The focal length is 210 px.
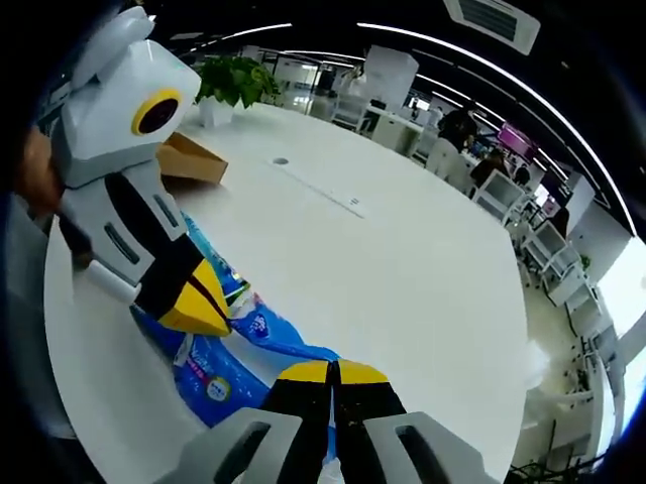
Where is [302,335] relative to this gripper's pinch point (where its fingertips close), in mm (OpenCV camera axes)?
(-42, 23, 81)

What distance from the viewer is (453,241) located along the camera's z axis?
0.435m

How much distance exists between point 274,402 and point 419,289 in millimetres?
280

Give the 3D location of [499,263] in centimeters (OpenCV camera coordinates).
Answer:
(44.6, 1.2, 44.7)

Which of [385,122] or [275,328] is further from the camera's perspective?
[385,122]

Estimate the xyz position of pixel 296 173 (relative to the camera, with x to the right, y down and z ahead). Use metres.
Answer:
(-0.080, -0.187, 0.438)

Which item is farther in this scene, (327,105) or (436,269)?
(327,105)

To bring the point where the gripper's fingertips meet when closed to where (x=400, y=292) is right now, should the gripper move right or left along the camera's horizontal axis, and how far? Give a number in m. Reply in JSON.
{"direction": "right", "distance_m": 0.083}

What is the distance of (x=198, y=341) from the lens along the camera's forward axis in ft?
0.353

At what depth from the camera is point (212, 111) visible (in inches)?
21.11

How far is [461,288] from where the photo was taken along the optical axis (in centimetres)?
33.0

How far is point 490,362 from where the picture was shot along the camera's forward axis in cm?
23.5

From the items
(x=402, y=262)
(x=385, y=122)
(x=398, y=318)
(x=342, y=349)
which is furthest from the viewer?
(x=385, y=122)

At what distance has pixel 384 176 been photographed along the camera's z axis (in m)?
0.563

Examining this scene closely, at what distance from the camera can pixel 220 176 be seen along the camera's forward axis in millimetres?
322

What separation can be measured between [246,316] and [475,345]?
31.5 cm

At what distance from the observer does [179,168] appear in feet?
0.778

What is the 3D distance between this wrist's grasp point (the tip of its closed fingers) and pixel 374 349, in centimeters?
10.7

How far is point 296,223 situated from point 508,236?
81.7cm

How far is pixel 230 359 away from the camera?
11.0 cm

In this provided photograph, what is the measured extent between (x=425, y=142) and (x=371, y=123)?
3.156ft

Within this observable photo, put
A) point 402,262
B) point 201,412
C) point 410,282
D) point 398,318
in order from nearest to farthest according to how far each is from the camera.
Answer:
point 201,412, point 398,318, point 410,282, point 402,262

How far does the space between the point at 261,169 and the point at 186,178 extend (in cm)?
16.7

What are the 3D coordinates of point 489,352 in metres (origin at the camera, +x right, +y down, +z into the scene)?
(0.247, 0.147, 0.247)

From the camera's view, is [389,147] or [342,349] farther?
[389,147]

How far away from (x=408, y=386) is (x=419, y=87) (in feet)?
22.802

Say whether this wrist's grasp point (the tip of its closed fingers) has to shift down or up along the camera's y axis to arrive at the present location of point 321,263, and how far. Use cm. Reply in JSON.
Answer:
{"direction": "up", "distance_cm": 4.9}
